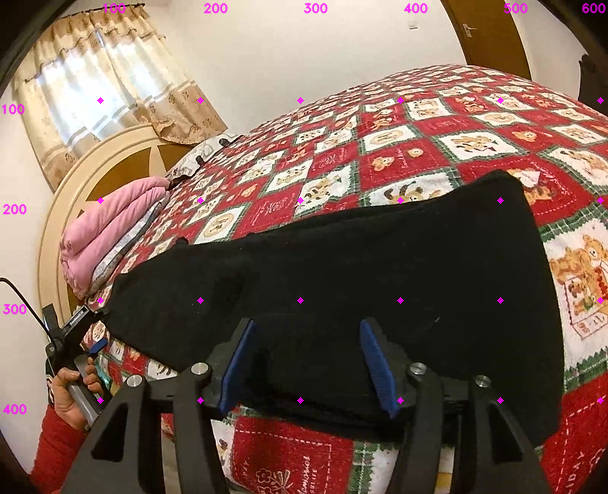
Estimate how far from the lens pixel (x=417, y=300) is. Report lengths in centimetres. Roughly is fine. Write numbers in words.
eleven centimetres
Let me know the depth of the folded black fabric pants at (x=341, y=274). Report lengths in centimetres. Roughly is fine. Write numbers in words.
fourteen centimetres
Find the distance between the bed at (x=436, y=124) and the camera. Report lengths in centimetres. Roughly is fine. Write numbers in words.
twenty-five centimetres
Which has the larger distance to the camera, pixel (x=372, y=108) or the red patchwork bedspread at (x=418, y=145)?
pixel (x=372, y=108)
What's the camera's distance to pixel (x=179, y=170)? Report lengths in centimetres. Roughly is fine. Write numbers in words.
one hundred one centimetres
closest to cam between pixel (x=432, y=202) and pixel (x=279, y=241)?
pixel (x=432, y=202)
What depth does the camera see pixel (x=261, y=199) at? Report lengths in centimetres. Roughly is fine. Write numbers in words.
thirty-four centimetres
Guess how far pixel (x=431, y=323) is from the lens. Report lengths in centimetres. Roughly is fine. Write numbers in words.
ten centimetres
